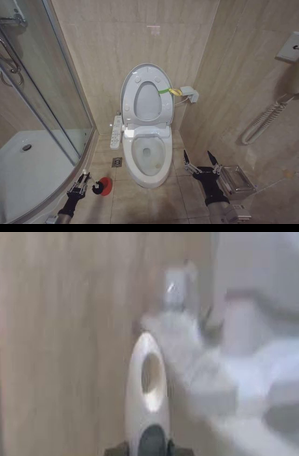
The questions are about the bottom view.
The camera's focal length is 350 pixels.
Question: Looking at this photo, what's the depth of the surface at [148, 403], in meters?
Answer: Its depth is about 0.194 m.

Question: How far does the surface at [198, 369] lie from the point of view of this shot, in meters?
Answer: 0.473 m from the camera.

Question: In this image, which is closer: the surface at [8, 407] or the toilet brush at [144, 399]?
Answer: the toilet brush at [144, 399]

Question: At what distance from the camera does the surface at [109, 233] appear, in meters?
Answer: That's 0.858 m.

